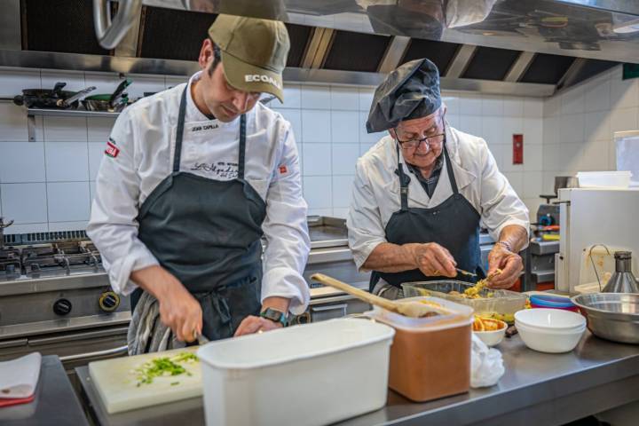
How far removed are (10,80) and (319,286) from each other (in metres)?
1.90

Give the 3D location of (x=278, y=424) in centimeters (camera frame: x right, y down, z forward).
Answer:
(-7, 38, 107)

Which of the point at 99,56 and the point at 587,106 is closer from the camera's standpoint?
the point at 99,56

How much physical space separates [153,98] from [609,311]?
1.40 m

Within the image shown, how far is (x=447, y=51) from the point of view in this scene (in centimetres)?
413

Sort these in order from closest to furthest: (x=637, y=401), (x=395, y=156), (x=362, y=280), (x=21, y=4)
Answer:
(x=637, y=401), (x=395, y=156), (x=21, y=4), (x=362, y=280)

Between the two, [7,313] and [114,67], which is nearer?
[7,313]

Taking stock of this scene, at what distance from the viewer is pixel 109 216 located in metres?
1.66

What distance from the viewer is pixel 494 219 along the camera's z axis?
2.29 metres

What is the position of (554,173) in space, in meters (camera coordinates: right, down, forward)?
(1.90, -0.32, 4.87)

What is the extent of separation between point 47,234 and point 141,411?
88.6 inches

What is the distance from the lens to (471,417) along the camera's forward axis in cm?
124

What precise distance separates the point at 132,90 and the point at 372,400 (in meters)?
2.66

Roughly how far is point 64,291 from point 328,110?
2.07 m

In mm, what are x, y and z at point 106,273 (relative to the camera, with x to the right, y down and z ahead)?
(-932, 265, 2631)

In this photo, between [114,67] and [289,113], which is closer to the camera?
[114,67]

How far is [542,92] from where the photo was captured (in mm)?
4773

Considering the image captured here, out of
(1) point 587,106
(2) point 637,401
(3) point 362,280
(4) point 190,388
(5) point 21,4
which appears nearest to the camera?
(4) point 190,388

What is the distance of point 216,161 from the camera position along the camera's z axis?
1.78 m

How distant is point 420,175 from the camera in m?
2.27

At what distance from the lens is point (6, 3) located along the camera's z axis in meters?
2.76

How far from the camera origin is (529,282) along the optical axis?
13.1ft

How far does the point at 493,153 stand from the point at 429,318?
370cm
